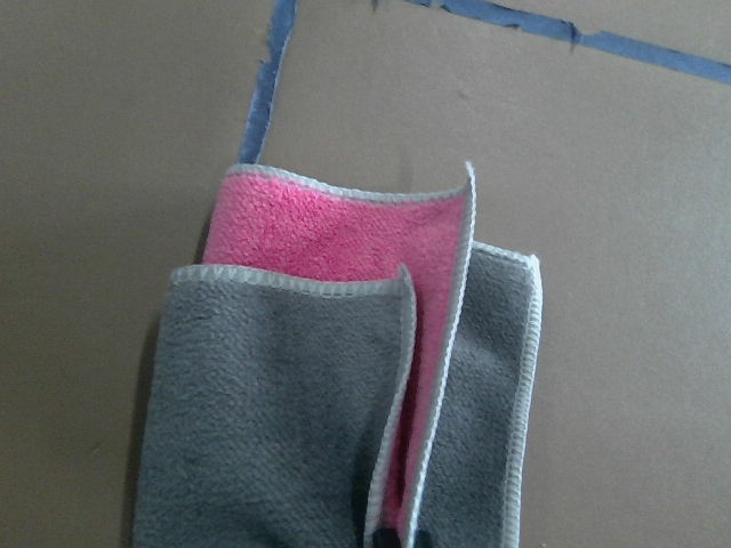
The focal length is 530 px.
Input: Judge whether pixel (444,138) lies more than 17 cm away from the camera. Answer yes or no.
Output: Yes
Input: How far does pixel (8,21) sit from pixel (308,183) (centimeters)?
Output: ~13.5 cm
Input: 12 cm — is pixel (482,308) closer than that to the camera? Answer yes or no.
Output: No
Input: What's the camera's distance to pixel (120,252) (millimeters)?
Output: ~196 mm
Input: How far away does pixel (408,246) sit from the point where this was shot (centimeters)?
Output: ~19.8 cm
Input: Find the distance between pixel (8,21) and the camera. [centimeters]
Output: ~20.6 cm
